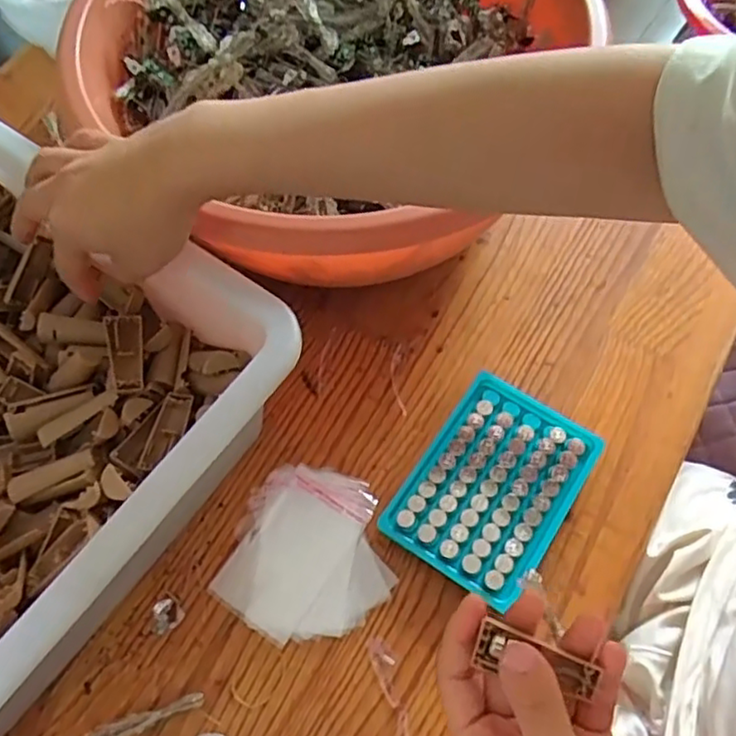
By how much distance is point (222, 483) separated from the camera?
443 mm

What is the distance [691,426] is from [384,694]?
0.275m

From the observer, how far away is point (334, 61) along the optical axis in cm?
47.7

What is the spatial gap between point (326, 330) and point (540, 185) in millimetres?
235

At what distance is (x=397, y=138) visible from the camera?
0.281 m

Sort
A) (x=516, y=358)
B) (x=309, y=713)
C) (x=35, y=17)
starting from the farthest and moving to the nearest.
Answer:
(x=35, y=17)
(x=516, y=358)
(x=309, y=713)

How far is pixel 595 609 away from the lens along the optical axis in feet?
1.320

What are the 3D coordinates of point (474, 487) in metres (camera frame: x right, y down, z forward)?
(0.068, 0.077, 0.418)

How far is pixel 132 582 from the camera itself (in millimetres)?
413

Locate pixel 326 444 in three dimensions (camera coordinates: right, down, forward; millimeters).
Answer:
(-29, 53, 451)

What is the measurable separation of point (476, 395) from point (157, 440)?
0.210m

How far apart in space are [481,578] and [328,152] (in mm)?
259

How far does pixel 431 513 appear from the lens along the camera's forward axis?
41.0cm

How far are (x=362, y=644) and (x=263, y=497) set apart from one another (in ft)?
0.368

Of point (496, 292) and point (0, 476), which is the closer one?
point (0, 476)

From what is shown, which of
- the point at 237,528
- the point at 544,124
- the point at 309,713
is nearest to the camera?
the point at 544,124

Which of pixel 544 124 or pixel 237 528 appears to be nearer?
pixel 544 124

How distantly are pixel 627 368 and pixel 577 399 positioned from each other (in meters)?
0.049

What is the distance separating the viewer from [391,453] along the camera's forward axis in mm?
448

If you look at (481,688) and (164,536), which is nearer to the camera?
(481,688)

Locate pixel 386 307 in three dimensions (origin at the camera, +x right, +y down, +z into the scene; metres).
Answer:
(0.014, -0.047, 0.498)

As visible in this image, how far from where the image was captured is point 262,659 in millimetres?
390

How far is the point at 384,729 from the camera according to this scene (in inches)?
14.66
